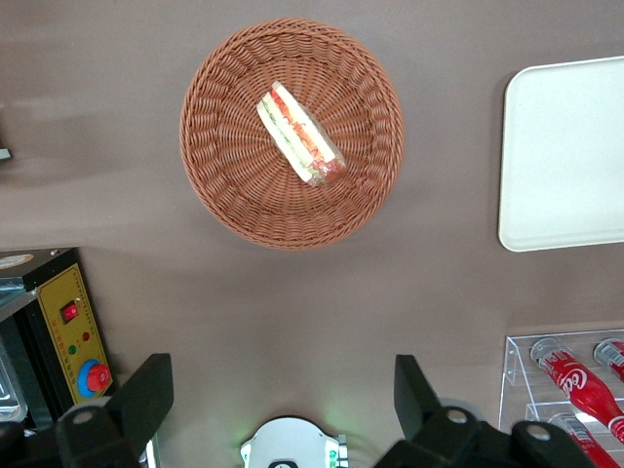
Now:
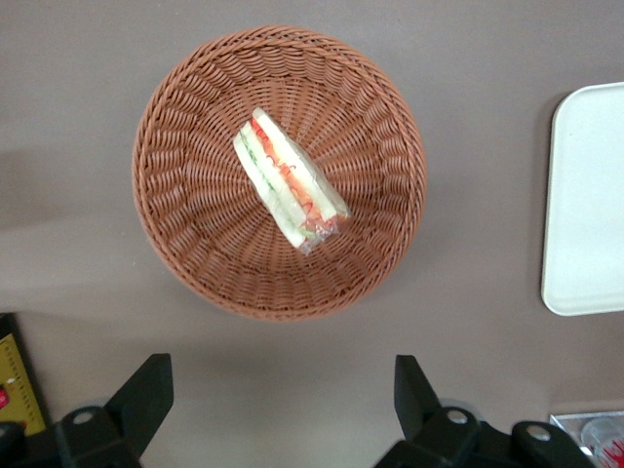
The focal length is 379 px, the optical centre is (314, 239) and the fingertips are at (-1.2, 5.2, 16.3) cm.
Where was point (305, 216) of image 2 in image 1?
[312, 159]
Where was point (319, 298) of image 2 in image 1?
[321, 232]
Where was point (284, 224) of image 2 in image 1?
[296, 166]
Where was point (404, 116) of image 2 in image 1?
[387, 88]
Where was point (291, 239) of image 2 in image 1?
[301, 176]
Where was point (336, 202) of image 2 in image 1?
[336, 152]
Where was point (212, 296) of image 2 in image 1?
[238, 229]
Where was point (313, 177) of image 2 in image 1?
[318, 132]
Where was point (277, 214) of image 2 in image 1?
[291, 159]
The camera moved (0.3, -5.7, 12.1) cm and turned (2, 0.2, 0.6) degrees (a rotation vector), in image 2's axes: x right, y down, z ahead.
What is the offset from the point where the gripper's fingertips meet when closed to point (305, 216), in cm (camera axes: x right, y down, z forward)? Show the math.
Same point in image 1: (312, 159)
Lens distortion: small
Corrected for the turn = (312, 159) rotated by (-2, -0.2, -0.6) degrees = (310, 173)
Disparity in y = 173 − 216 = -43 px
Pixels from centre = 173 − 239 = -66 px
Depth = (focal length × move down − pixels from centre × move ahead) ÷ disparity = (379 × (-5.7) − (-66) × 12.1) ÷ (-43) = (-2160.3 − (-798.6)) ÷ (-43) = -1361.7 ÷ (-43) = 31.7 cm
Right of the camera = (x − centre x) × depth ÷ focal length = (305 − 314) × 31.7 ÷ 379 = -0.8 cm
Down from the camera = (y − centre y) × depth ÷ focal length = (216 − 239) × 31.7 ÷ 379 = -1.9 cm
Offset = (right, down, depth) − fingertips = (-0.8, -1.9, 31.7) − (-1.2, 5.2, 16.3) = (0.4, -7.1, 15.4) cm
Between the fingers? no
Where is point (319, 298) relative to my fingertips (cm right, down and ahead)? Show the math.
Same point in image 1: (321, 232)
Lens distortion: small
Corrected for the turn = (321, 232) rotated by (-2, -0.2, -0.6) degrees = (320, 245)
Disparity in y = 245 − 298 = -53 px
Pixels from centre = 245 − 239 = 6 px
Depth = (focal length × move down − pixels from centre × move ahead) ÷ disparity = (379 × (-5.7) − 6 × 12.1) ÷ (-53) = (-2160.3 − 72.6) ÷ (-53) = -2232.9 ÷ (-53) = 42.1 cm
Right of the camera = (x − centre x) × depth ÷ focal length = (319 − 314) × 42.1 ÷ 379 = 0.6 cm
Down from the camera = (y − centre y) × depth ÷ focal length = (298 − 239) × 42.1 ÷ 379 = 6.6 cm
Offset = (right, down, depth) − fingertips = (0.6, 6.6, 42.1) − (-1.2, 5.2, 16.3) = (1.8, 1.4, 25.8) cm
Between the fingers? no
